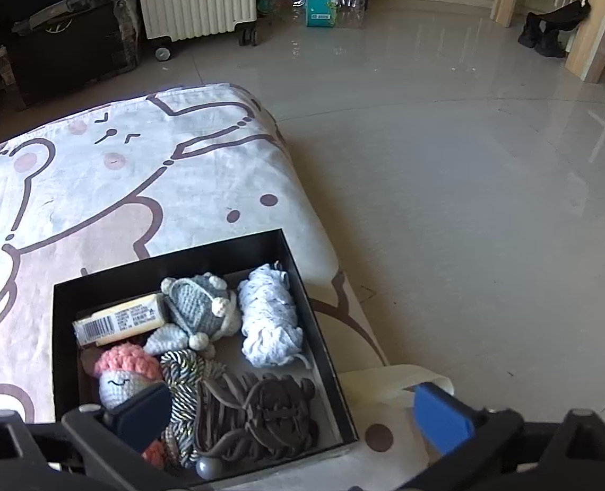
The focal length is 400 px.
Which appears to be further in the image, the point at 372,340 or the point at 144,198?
the point at 144,198

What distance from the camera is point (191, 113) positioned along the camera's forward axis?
56.0 cm

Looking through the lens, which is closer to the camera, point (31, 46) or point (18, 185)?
point (18, 185)

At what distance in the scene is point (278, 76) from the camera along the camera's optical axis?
3.287ft

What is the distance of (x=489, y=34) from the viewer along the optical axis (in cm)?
142.0

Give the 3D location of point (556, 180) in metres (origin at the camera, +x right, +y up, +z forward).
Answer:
(0.594, 0.169, 0.785)

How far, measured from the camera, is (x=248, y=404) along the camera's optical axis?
0.232m

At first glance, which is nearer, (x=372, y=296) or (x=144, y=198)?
(x=144, y=198)

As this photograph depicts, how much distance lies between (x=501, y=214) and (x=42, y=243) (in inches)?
29.80

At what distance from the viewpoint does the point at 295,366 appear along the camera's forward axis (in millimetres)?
304

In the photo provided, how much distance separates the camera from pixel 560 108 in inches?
40.98

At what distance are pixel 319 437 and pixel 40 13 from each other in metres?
1.267

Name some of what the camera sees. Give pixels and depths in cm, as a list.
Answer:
- soft printed cloth [23, 219]: 42.5 cm
- fuzzy pale-blue yarn skein [270, 319]: 29.5 cm
- smooth paper-wrapped packet [119, 325]: 27.8 cm
- matt black cardboard box [193, 251]: 31.1 cm
- tiled floor [501, 187]: 74.8 cm

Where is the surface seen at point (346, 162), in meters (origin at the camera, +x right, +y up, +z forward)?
(0.086, 0.163, 0.761)

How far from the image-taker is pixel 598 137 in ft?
3.162

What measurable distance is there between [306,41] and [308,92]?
1.208 feet

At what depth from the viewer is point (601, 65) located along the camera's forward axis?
1.209 meters

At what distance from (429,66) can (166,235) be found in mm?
1036
